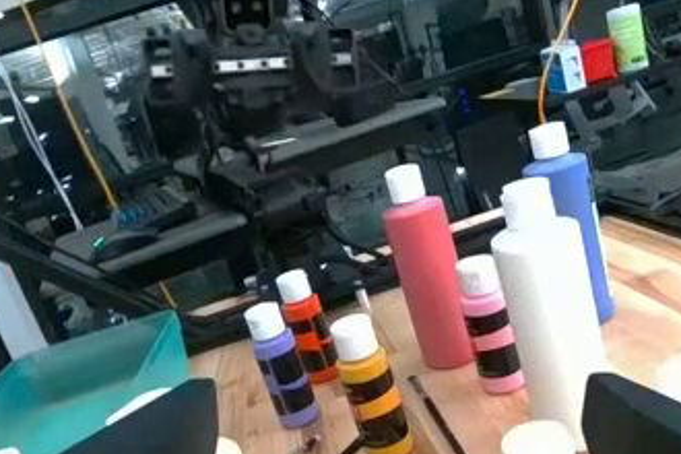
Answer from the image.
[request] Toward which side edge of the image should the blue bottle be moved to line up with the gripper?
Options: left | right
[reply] left
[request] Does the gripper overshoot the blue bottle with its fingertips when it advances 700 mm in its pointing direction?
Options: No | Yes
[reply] Yes
